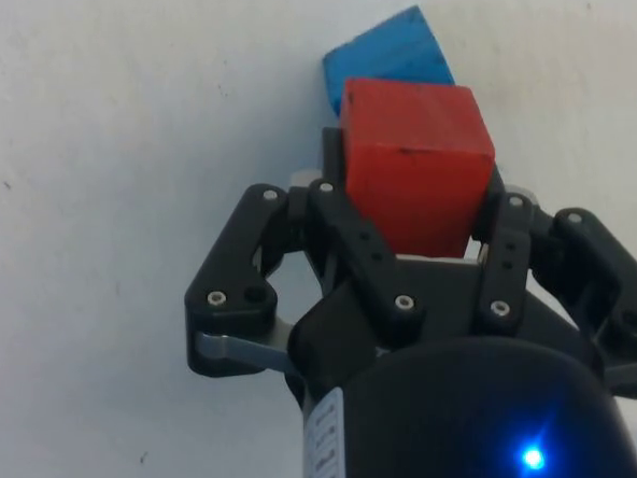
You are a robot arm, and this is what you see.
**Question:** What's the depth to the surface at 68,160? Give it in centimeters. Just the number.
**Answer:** 34.0

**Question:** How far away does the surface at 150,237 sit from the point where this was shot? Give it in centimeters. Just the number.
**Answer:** 37.2

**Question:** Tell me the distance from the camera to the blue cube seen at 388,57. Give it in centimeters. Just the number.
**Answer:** 27.9

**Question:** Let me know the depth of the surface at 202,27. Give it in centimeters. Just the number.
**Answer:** 30.3

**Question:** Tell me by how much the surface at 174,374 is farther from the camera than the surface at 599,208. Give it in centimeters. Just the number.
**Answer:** 6.4

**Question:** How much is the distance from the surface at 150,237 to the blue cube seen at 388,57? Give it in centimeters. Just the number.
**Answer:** 17.3

